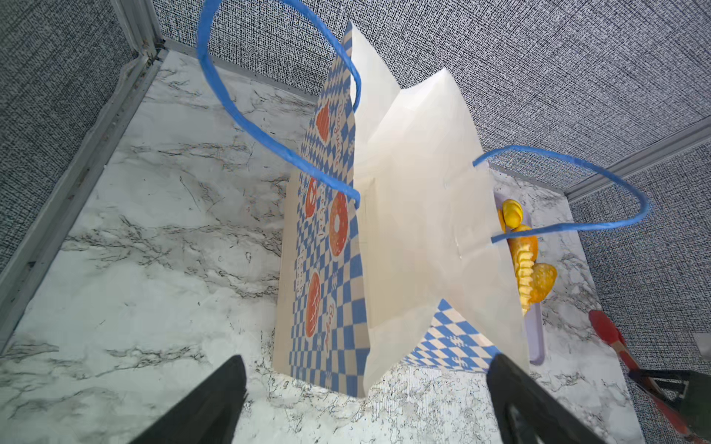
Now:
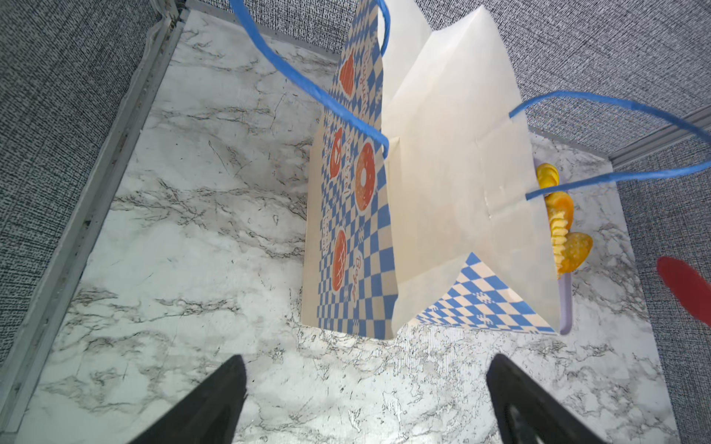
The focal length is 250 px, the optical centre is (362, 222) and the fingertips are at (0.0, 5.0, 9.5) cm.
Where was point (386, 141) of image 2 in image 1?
[357, 194]
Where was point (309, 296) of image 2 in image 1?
[281, 340]
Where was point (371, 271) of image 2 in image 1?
[344, 321]
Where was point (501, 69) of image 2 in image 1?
[464, 123]
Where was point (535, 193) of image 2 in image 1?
[499, 237]
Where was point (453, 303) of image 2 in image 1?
[429, 346]
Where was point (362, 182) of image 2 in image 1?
[336, 228]
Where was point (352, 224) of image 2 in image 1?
[326, 269]
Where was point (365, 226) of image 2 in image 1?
[338, 273]
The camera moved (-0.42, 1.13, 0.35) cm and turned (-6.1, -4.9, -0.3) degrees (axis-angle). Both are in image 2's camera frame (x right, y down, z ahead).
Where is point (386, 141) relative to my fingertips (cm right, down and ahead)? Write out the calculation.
Same point in image 1: (357, 194)
Lens distortion: small, but non-square pixels can throw off triangulation
Estimated depth ≈ 13.3 cm
Right of the camera ≈ 1.3 cm
Down from the camera ≈ -4.1 cm
From the fingertips = (right, down, depth) - fingertips = (1.3, -4.1, 13.3) - (0.0, 5.0, 9.5) = (1.3, -9.1, 3.8) cm
Between the fingers? no
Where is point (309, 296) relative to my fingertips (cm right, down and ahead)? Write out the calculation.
Same point in image 1: (281, 340)
Lens distortion: small, but non-square pixels can throw off triangulation
Estimated depth ≈ 32.1 cm
Right of the camera ≈ -6.8 cm
Down from the camera ≈ 9.0 cm
From the fingertips = (right, down, depth) - fingertips = (-6.8, 9.0, 32.1) - (0.0, 5.0, 9.5) = (-6.8, 4.0, 22.6) cm
Between the fingers? no
